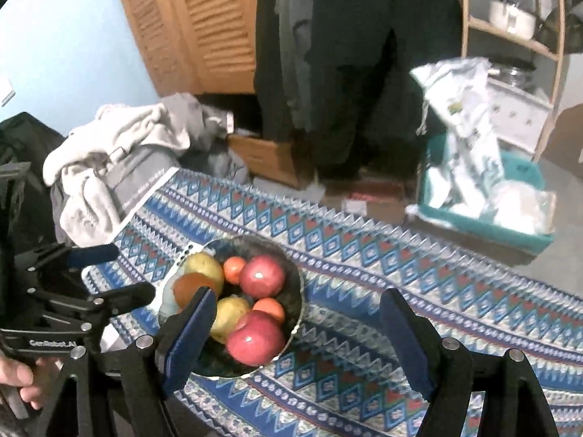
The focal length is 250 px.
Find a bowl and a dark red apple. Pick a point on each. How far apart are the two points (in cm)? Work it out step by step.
Bowl: pixel (214, 363), depth ≈ 33.2 cm
Dark red apple: pixel (262, 276), depth ≈ 35.2 cm
Offset across the image ≈ 15.9 cm
Depth offset = 35.2 − 33.2 = 2.0 cm
Total distance = √(offset across the image² + depth offset²) = √(15.9² + 2.0²) = 16.0 cm
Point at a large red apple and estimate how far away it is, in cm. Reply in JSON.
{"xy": [255, 341], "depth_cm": 26.3}
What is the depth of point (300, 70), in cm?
50.0
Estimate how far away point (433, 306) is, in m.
0.331
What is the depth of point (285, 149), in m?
0.869
